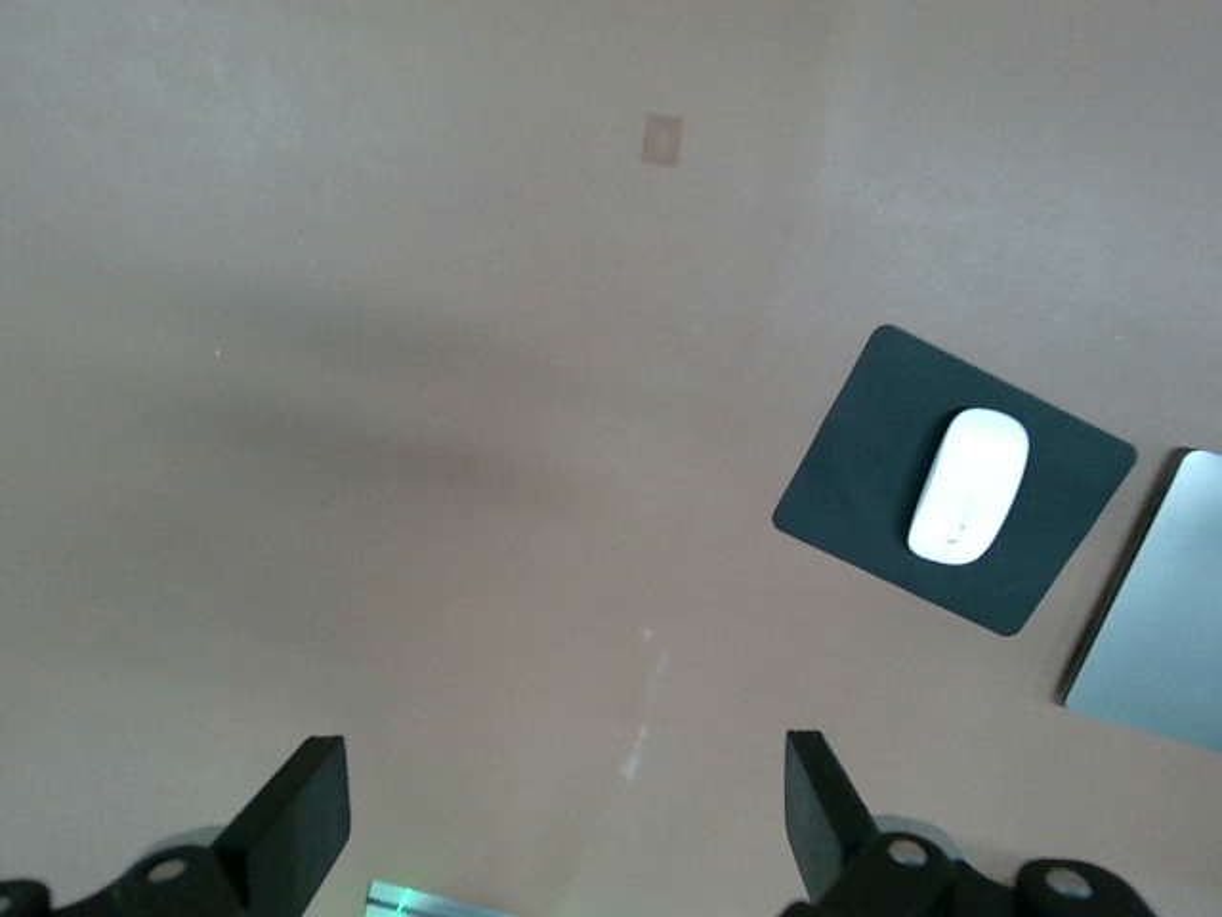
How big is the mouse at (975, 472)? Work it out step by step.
True size ~ 10.9 cm
Edge pixels: (941, 561), (1000, 412)
Apparent size = sqrt((1000 - 941)**2 + (561 - 412)**2) = 160 px
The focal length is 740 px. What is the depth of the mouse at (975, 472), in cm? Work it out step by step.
Depth = focal length * true size / apparent size = 740 * 10.9 / 160 = 50.4 cm
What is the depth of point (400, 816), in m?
0.63
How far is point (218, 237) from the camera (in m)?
0.51
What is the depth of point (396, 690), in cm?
59.5
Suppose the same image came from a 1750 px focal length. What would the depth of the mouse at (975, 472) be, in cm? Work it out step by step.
Depth = focal length * true size / apparent size = 1750 * 10.9 / 160 = 119.2 cm
